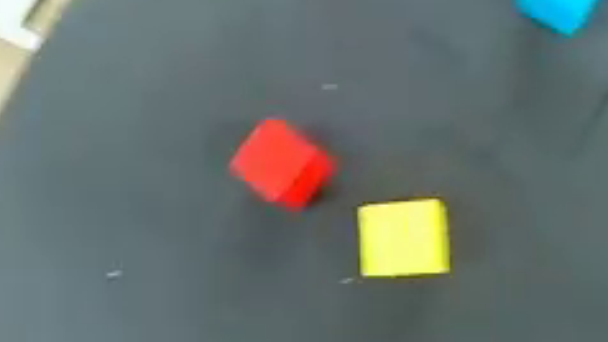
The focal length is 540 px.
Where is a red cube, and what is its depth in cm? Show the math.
Position in the image: (282, 164)
Edge pixels: (260, 194), (306, 136)
Apparent span = √((306 − 260)² + (194 − 136)²) = 74 px
Actual span ≈ 3.4 cm
Depth = focal length × actual span / apparent span = 540 × 3.4 / 74 = 24.8 cm
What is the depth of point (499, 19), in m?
0.243
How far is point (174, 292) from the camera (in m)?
0.285
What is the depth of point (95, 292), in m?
0.304
